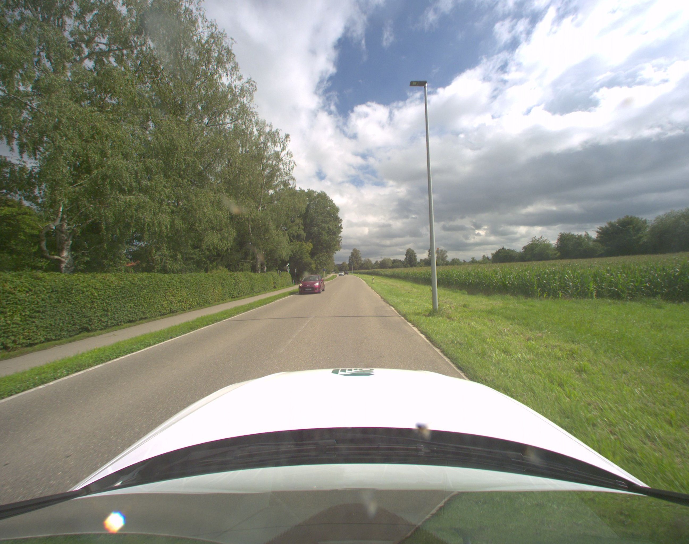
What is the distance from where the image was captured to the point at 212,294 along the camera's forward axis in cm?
1907

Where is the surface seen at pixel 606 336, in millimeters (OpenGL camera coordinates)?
(5380, -1371, -5390)

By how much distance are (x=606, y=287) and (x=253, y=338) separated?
53.7 feet

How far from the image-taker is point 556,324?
666cm

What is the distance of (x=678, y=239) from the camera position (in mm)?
46118

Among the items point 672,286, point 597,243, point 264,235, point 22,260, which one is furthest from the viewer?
point 597,243

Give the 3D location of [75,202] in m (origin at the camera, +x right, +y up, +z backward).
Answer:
(-10.18, 2.49, -9.58)

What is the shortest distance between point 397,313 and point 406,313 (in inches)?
22.0

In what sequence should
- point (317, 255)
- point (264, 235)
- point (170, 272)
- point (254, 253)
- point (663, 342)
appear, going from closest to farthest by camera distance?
point (663, 342) < point (170, 272) < point (264, 235) < point (254, 253) < point (317, 255)

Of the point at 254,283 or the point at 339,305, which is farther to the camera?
the point at 254,283

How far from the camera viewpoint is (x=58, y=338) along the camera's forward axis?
903 cm

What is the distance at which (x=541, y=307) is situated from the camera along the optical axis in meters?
9.84

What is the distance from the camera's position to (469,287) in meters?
20.5

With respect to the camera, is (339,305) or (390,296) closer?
(339,305)

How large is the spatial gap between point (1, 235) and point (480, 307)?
2029 centimetres

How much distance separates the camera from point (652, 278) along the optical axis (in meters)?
12.8

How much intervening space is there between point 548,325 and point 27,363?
45.0 feet

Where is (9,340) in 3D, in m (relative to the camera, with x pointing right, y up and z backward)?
(-10.14, -2.07, -7.69)

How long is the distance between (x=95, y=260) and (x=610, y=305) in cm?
2355

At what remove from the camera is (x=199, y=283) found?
17.3 m

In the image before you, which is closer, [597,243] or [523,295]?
[523,295]

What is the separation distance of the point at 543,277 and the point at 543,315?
24.7ft

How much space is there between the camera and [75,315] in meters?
9.61
